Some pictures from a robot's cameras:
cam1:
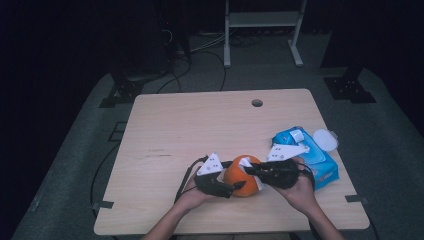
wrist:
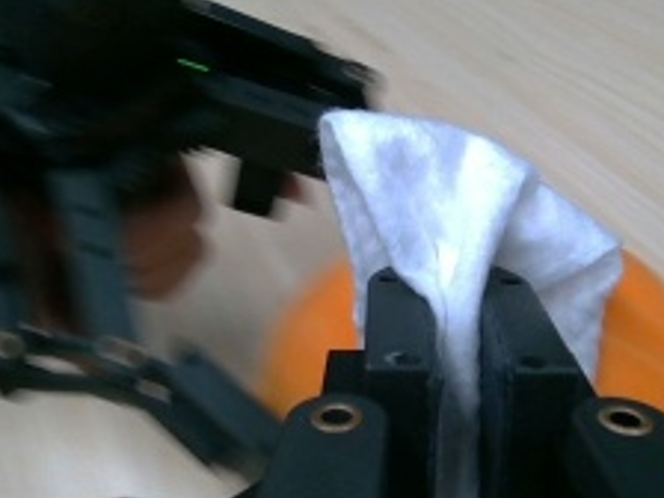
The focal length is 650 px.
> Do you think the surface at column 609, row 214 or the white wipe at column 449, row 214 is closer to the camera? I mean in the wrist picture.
the white wipe at column 449, row 214
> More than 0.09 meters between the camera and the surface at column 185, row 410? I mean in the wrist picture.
yep
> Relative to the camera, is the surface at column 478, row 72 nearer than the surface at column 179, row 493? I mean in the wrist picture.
nope
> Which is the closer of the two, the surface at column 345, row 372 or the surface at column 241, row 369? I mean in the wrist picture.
the surface at column 345, row 372
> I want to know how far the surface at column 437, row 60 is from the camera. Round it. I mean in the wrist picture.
0.41 meters
